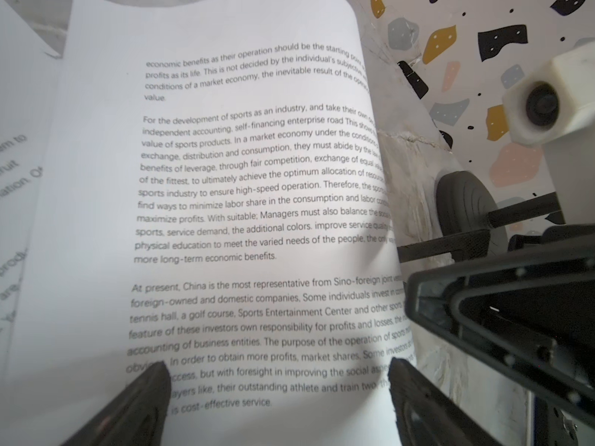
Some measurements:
Could you work out the distance between the point at column 88, row 193 and the point at column 197, row 78, in centimetres? 7.4 centimetres
Would you say the point at column 214, row 199 or the point at column 403, row 193 is farther from the camera? the point at column 403, row 193
Need to know if the point at column 197, row 78 is further from the camera than the point at column 88, row 193. Answer yes or no. yes
Guess how far the point at column 321, row 364 is from the lens. [centimetres] 10.2 centimetres
Please report the distance between the lens and the point at column 282, row 263. [centimetres] 10.9 centimetres
